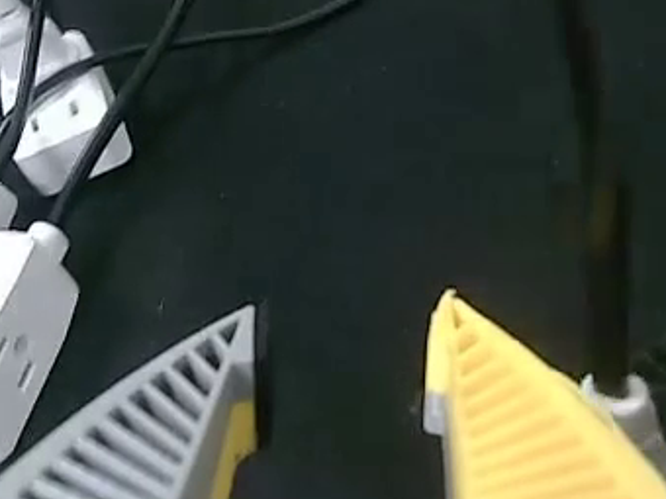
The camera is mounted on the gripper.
Of the surface at <253, 355> and the surface at <281, 445>, the one in front from the camera's view is the surface at <253, 355>.
Of the two, the surface at <28, 492> and the surface at <28, 404>, the farther is the surface at <28, 404>.
The range from the camera to the surface at <134, 263> is 23.5 cm.
The surface at <210, 339> lies at roughly 11.5 cm from the camera.
The estimated depth of the surface at <208, 460> from the camera is 10.2 cm.
